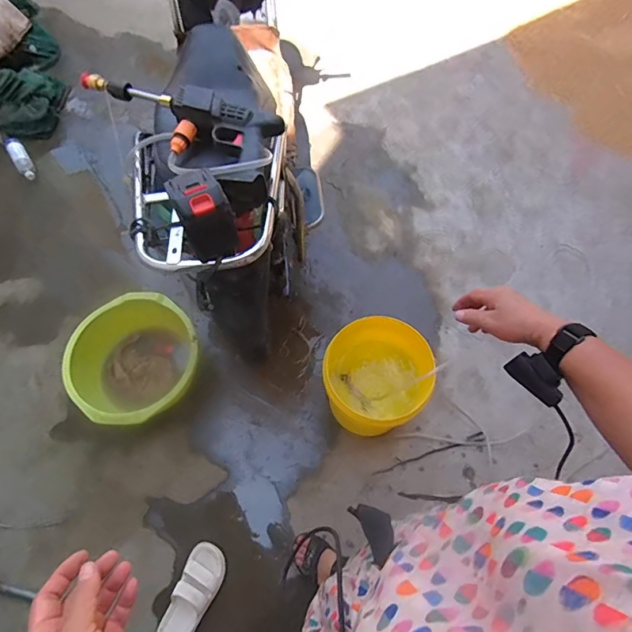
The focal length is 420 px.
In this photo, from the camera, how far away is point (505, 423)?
144.2 cm

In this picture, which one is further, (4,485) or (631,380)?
(4,485)

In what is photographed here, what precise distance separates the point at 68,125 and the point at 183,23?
0.825 meters

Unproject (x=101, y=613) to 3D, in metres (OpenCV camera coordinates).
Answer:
(-0.197, 0.273, 0.386)

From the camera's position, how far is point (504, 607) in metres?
0.242

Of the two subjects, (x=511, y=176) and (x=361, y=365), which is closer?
(x=361, y=365)

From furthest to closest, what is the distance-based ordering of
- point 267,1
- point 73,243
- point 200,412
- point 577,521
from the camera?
point 73,243 → point 267,1 → point 200,412 → point 577,521

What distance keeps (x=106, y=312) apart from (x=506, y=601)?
1.338 metres

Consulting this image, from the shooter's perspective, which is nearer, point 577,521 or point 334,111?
point 577,521

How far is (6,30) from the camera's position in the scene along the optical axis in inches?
79.80

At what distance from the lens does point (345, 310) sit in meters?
1.575

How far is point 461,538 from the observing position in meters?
0.317

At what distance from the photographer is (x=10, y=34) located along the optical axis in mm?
2035

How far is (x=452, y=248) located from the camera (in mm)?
1690

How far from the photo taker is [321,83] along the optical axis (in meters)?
2.149

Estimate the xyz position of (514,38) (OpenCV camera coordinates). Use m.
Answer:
(1.092, -1.521, 2.343)

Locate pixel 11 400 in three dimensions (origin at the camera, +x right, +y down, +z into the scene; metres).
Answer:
(-1.007, 0.282, 1.410)

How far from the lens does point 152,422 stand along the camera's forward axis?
141.0 centimetres

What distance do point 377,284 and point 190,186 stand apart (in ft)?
3.606

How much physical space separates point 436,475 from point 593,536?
1115mm

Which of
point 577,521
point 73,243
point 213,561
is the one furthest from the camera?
point 73,243

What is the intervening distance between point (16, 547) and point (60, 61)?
2244 millimetres

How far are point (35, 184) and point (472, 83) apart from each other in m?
2.063
